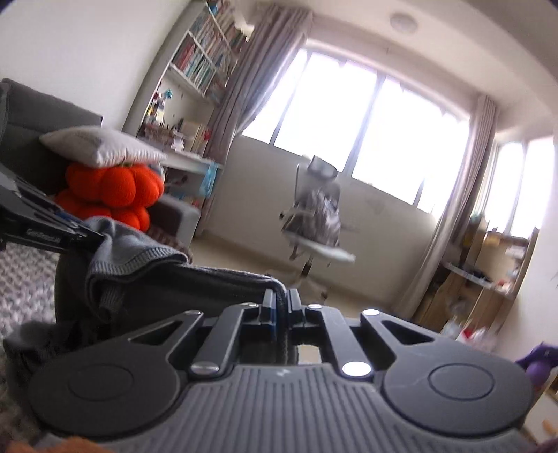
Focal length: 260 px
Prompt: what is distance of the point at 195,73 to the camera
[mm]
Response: 1621 mm

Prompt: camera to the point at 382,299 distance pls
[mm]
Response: 2403 mm

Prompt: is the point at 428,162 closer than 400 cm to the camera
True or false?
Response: true

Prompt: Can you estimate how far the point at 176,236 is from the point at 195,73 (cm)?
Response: 140.7 cm

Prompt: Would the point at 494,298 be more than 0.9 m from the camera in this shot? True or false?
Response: true

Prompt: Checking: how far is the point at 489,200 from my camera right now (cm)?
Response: 204.0 cm

